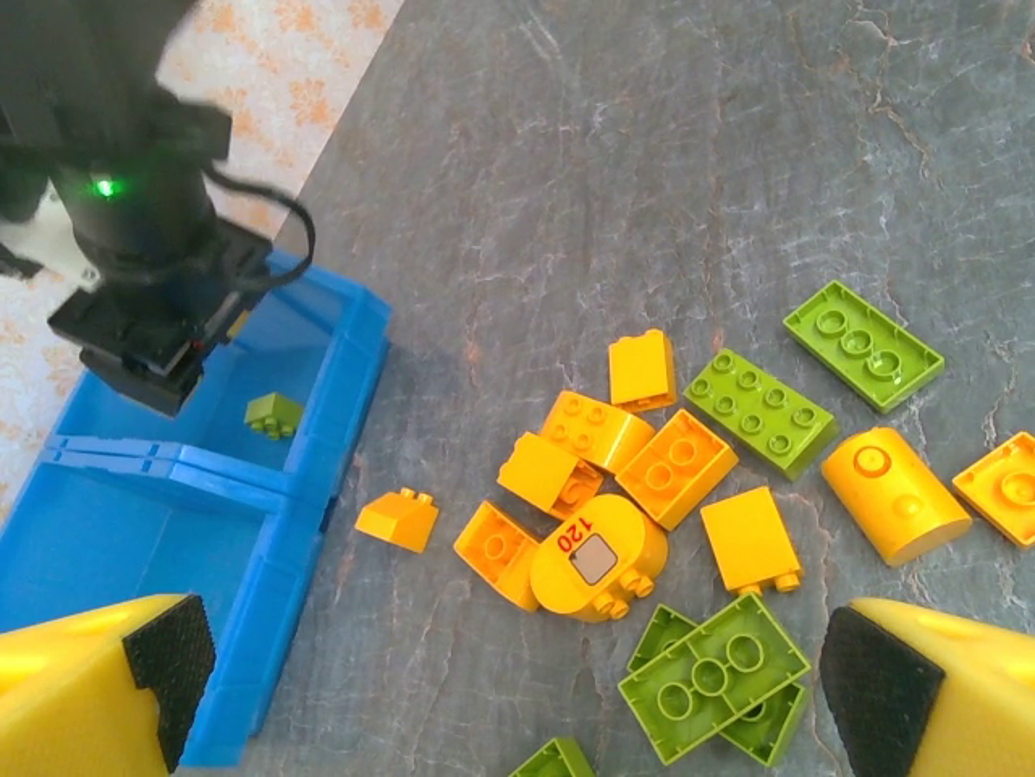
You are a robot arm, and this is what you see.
**please estimate depth for the blue bin at <141, 502>
a. 21 in b. 11 in**
a.

**With the gripper opened to 0.6 in, will the green lego at <846, 332> fit between the fingers?
a. No b. Yes**
a.

**For the green brick at <781, 424>, is its width over 0.5 in?
a. Yes b. No**
a.

